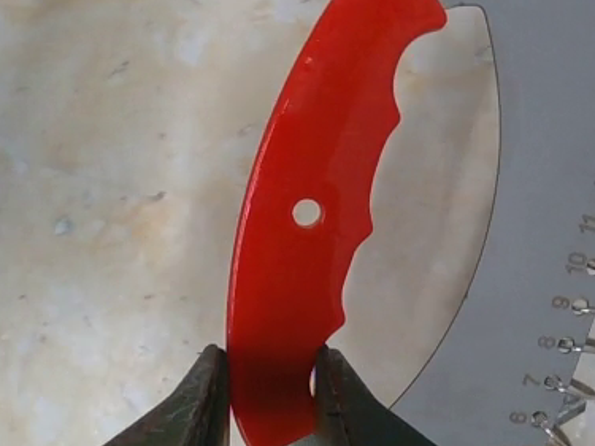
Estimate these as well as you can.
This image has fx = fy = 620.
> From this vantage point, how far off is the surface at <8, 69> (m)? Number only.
0.263
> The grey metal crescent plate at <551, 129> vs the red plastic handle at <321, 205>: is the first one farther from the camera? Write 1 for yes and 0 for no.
1
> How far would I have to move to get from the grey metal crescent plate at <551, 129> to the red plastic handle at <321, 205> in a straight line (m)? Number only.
0.073
